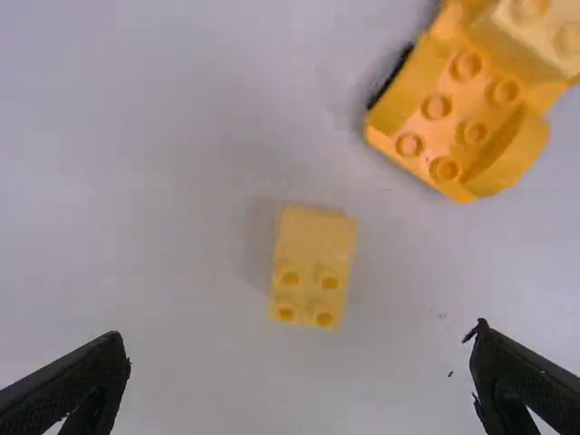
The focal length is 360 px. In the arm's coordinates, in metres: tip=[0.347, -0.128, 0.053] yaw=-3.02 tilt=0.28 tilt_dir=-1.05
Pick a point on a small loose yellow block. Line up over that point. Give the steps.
Small loose yellow block: pixel (313, 266)
Going straight down, the gripper lands at: (314, 274)
Gap right in the picture ≈ -0.001 m
Gap up in the picture ≈ 0.003 m
Picture right, in the arm's axes = (cos(yaw), sin(yaw)) = (cos(-3.02), sin(-3.02)) = (-0.993, -0.121)
Picture up, in the arm's axes = (-sin(yaw), cos(yaw)) = (0.121, -0.993)
Move = gap right · picture right + gap up · picture up = -0.001 · (-0.993, -0.121) + 0.003 · (0.121, -0.993) = (0.001, -0.003) m
New position = tip + move = (0.347, -0.128) + (0.001, -0.003) = (0.348, -0.131) m
Distance to move = √(0.001² + (-0.003)²) = 0.003 m
Lined up before the move (within 0.02 m)? 0.003 < 0.02, so yes
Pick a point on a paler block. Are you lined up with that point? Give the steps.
Paler block: pixel (535, 31)
Going straight down, the gripper lands at: (314, 274)
Gap right in the picture ≈ 0.070 m
Gap up in the picture ≈ 0.087 m
Picture right, in the arm's axes = (cos(yaw), sin(yaw)) = (cos(-3.02), sin(-3.02)) = (-0.993, -0.121)
Picture up, in the arm's axes = (-sin(yaw), cos(yaw)) = (0.121, -0.993)
Move = gap right · picture right + gap up · picture up = 0.070 · (-0.993, -0.121) + 0.087 · (0.121, -0.993) = (-0.059, -0.095) m
New position = tip + move = (0.347, -0.128) + (-0.059, -0.095) = (0.288, -0.223) m
Distance to move = √((-0.059)² + (-0.095)²) = 0.112 m
Lined up (within 0.02 m)? 0.112 ≥ 0.02, so no
